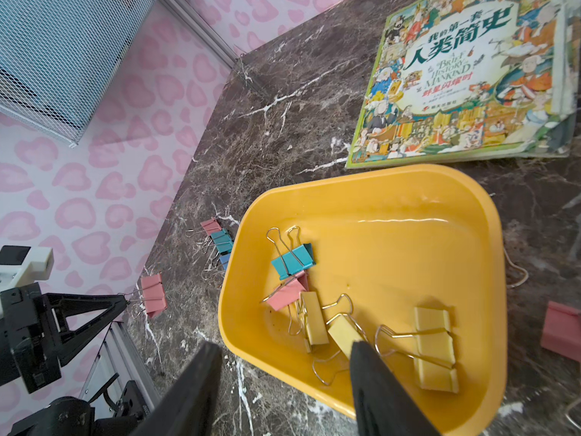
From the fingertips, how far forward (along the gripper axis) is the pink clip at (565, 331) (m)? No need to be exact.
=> About 0.04 m, forward only.
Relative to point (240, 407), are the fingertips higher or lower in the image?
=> In the image, the fingertips appear higher than point (240, 407).
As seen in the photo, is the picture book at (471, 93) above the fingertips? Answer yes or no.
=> Yes.
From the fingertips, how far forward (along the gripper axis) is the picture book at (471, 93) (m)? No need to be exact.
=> About 0.20 m, forward only.
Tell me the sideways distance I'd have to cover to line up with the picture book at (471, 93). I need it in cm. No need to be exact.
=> 18 cm right, approximately.
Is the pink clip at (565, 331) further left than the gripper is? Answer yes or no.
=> No
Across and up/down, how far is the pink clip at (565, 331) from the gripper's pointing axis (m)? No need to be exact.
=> You'd move 0.16 m right and 0.04 m down.
